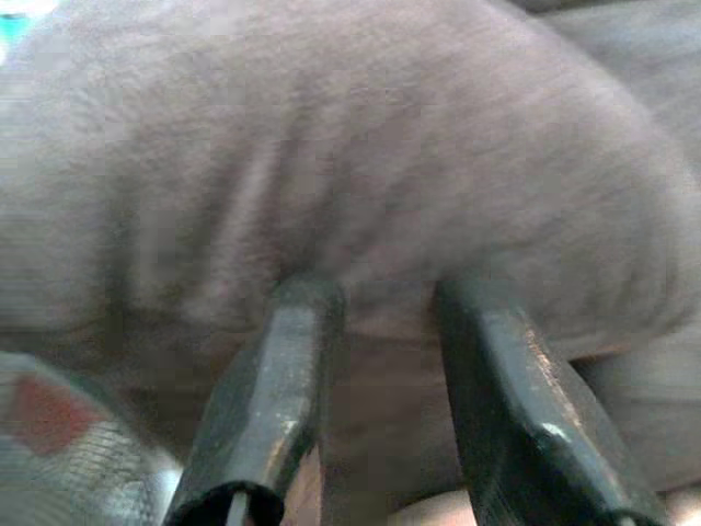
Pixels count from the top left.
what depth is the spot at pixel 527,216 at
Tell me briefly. In camera coordinates, the spot at pixel 527,216 has a depth of 10.5 centimetres.
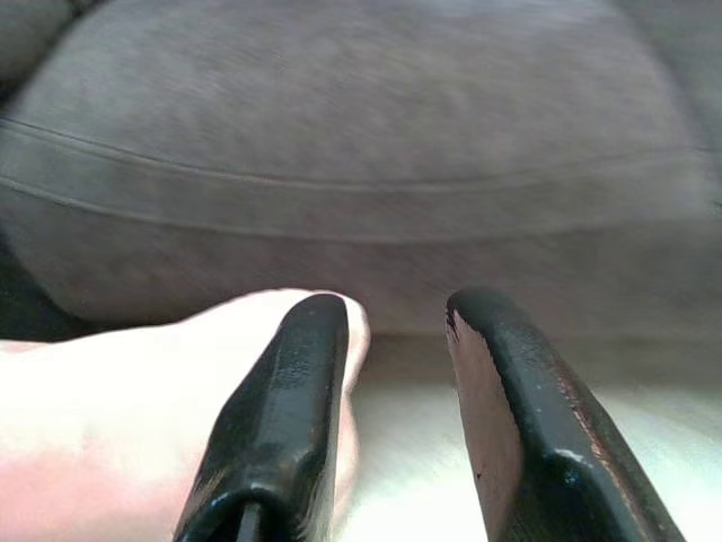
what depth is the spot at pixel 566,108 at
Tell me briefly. In camera coordinates, the spot at pixel 566,108 has a depth of 31.8 centimetres.
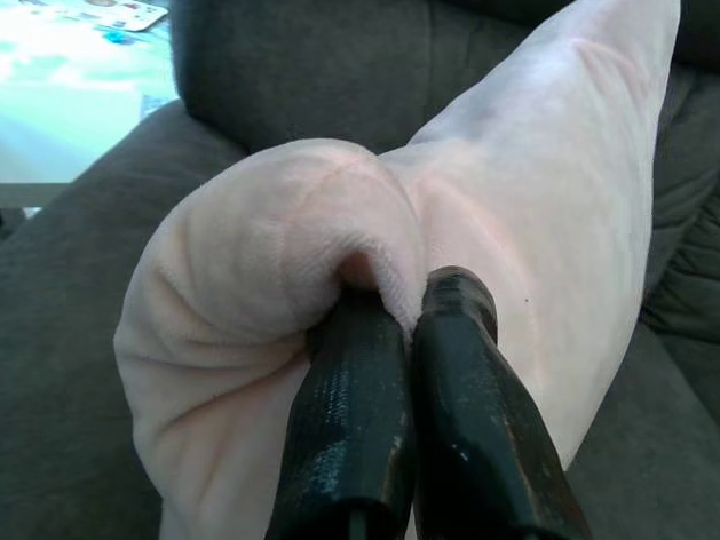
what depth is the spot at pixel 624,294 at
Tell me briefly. In camera coordinates, the spot at pixel 624,294 has a depth of 19.0 centimetres.
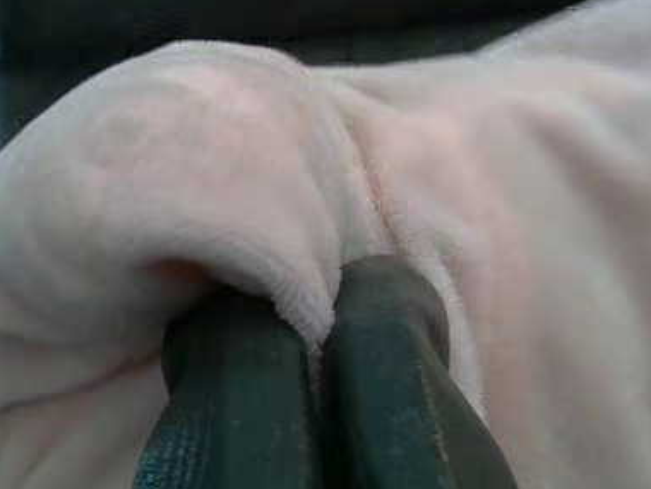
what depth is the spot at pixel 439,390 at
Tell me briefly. In camera coordinates, the spot at pixel 439,390 has a depth of 6.7 centimetres.
